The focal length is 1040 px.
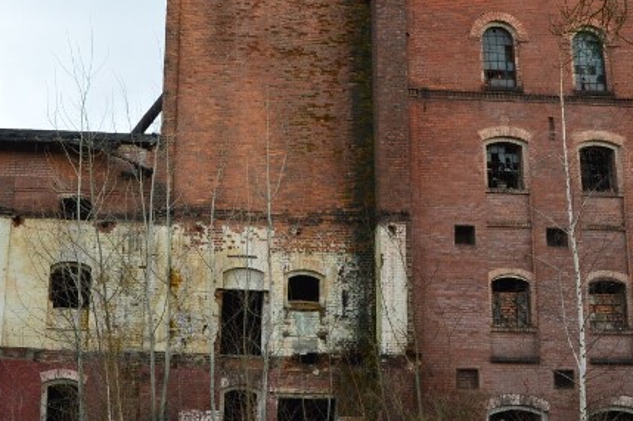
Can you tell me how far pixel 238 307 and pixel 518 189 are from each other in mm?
6386

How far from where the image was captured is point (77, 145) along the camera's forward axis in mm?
21645

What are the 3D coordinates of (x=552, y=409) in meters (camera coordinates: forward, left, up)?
(21.23, -4.60, -3.90)

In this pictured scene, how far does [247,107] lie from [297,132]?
1.22m

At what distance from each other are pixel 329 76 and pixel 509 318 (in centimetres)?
648

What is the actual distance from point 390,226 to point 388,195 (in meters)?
0.67

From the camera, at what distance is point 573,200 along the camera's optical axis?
22503 mm

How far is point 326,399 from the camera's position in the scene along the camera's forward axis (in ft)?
68.9

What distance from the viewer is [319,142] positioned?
22.7 m

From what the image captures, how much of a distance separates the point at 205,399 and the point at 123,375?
2249 mm

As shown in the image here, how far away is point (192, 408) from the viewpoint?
20.4 metres

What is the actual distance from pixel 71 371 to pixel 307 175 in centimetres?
643

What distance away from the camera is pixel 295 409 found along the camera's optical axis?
21.4 m

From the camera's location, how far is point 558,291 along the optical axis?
21921 millimetres

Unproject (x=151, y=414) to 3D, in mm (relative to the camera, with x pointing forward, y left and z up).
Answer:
(19725, 3146, -3874)

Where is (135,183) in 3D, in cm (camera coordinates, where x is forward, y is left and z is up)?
(2178, 384, 56)

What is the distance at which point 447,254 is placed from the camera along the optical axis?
21.7 m

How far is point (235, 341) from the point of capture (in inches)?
827
